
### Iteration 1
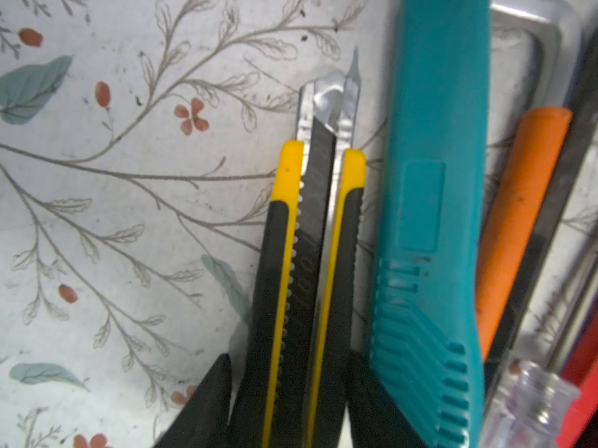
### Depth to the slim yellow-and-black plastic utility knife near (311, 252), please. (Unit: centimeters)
Approx. 8.4 cm

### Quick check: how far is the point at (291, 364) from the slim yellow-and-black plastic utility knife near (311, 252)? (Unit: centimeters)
Approx. 3.6 cm


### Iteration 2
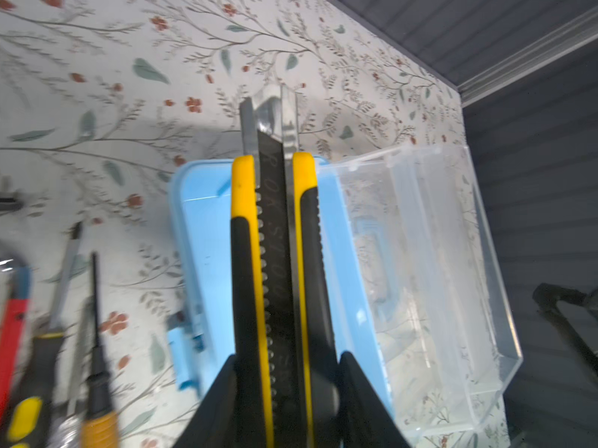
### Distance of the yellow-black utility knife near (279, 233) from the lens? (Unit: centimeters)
Approx. 8.2 cm

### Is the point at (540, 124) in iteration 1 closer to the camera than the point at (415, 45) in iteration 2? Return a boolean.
True


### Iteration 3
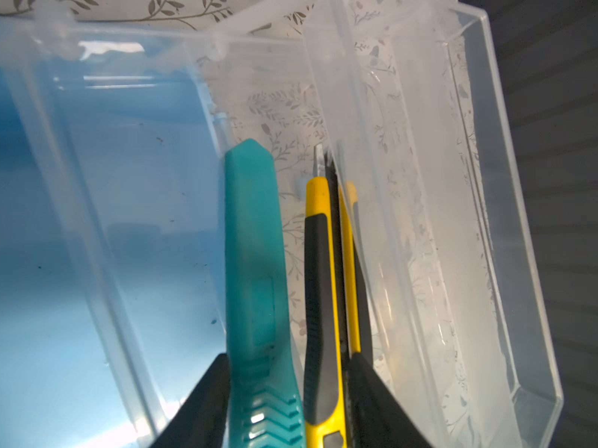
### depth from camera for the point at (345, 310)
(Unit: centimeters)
Approx. 13.1 cm

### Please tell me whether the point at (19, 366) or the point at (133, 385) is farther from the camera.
The point at (133, 385)

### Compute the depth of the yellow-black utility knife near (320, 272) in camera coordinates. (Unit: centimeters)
Approx. 12.2 cm

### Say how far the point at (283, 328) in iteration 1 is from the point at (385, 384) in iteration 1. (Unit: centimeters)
Approx. 3.5 cm

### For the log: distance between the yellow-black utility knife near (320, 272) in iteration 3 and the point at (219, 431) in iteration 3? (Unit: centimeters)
Approx. 6.9 cm

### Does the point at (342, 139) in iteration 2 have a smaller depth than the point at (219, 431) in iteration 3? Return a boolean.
False

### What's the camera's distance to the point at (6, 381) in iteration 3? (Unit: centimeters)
Approx. 11.7 cm

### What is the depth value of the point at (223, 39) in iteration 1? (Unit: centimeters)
Approx. 8.7 cm

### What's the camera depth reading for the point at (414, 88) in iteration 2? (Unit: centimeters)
Approx. 50.9 cm

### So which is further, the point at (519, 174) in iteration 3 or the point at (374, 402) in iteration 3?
The point at (519, 174) in iteration 3

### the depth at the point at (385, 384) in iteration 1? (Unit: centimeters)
Approx. 8.0 cm

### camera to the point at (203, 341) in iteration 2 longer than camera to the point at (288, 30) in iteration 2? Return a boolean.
False

